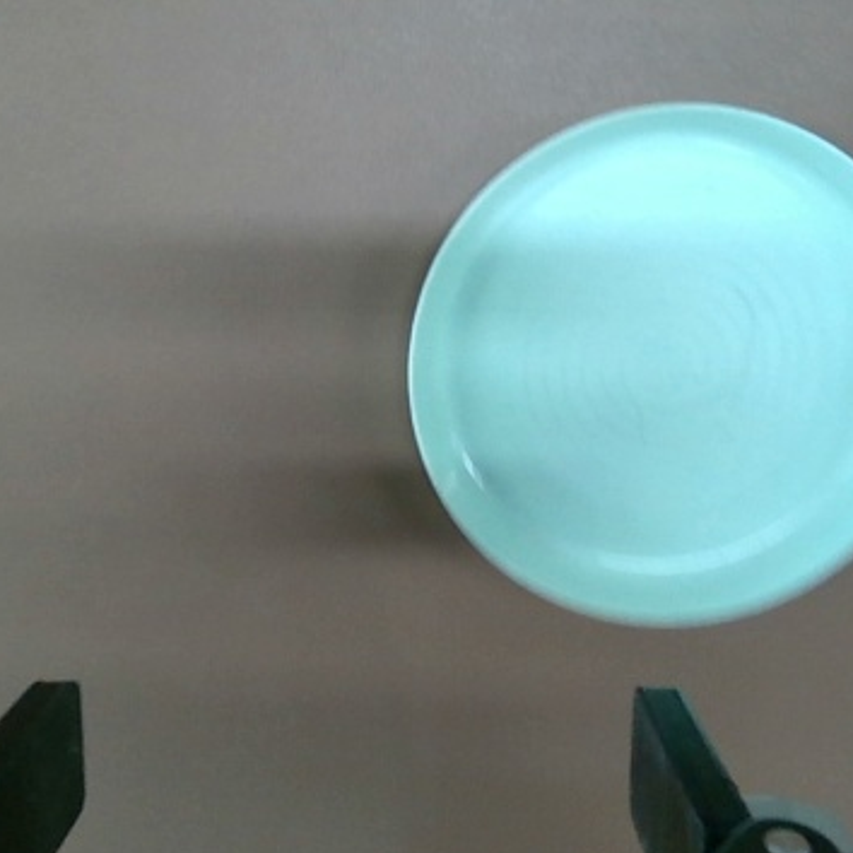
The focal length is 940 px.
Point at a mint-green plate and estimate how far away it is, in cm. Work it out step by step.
Pixel: (678, 369)
Opposite edges: (678, 104), (678, 622)
Size in the image = 622 - 104 = 518 px
Actual size ~ 18.9 cm
Distance = focal length * actual size / size in the image = 940 * 18.9 / 518 = 34.3 cm
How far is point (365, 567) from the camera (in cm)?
36.1
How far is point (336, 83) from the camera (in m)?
0.324
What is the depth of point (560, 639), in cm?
36.4
